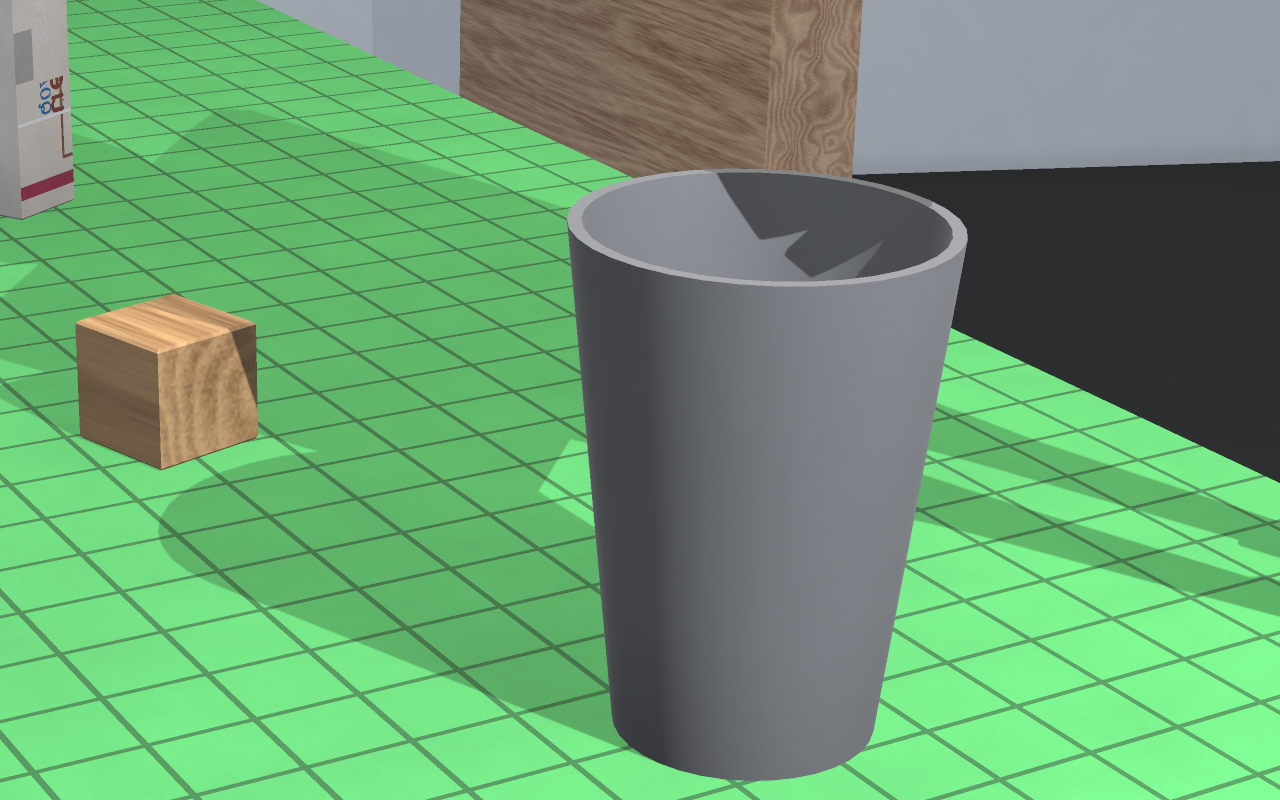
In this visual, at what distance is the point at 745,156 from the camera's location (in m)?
2.66

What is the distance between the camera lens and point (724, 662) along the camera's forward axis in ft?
1.87

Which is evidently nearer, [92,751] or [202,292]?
[92,751]

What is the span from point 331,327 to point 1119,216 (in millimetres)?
3286

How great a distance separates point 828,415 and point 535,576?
150 millimetres

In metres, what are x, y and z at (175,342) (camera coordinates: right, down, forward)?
(-0.122, -0.015, 0.726)

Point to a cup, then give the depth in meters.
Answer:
[756, 451], 0.547 meters

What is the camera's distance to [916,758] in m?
0.59

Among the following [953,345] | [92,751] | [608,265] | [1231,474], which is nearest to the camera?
[608,265]

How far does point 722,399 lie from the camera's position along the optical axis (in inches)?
21.37

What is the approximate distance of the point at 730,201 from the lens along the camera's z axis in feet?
1.99

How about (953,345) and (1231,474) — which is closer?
(1231,474)

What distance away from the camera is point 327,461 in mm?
742

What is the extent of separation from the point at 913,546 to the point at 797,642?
5.43 inches

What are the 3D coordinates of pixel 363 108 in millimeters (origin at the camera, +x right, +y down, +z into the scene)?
(-108, -114, 1087)

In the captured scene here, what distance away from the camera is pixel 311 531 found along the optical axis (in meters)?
0.70

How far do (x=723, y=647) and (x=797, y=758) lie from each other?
32 mm

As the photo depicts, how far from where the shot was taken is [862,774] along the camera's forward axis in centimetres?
58.6
